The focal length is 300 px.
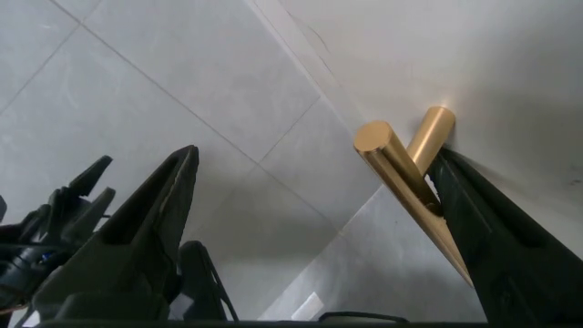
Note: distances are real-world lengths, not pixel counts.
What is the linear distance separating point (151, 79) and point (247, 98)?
0.163 metres

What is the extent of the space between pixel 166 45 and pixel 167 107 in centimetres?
10.1

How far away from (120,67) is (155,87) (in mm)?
55

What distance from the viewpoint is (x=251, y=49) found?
514mm

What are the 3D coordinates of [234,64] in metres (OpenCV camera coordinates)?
(-0.101, -0.174, 0.515)

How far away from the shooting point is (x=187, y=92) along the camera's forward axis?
0.509 metres

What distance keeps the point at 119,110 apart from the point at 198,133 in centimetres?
13.1

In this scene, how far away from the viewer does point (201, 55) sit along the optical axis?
0.489 m

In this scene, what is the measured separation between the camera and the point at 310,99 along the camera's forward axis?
60.3 centimetres

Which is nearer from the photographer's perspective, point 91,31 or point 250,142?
point 91,31

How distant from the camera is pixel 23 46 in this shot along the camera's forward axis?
40.8cm

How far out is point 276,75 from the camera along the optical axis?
0.551m

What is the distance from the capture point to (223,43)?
49.2cm

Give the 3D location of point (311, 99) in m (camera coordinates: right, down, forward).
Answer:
(0.039, -0.131, 0.605)

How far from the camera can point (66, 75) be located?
0.439 metres

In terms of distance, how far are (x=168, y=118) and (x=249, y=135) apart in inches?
5.97

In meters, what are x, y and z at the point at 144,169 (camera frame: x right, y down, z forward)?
(-0.277, 0.010, 0.553)

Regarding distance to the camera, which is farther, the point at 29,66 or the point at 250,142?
the point at 250,142

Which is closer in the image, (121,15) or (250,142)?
(121,15)

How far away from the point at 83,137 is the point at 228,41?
28.9 centimetres

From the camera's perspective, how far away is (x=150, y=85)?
1.589 feet
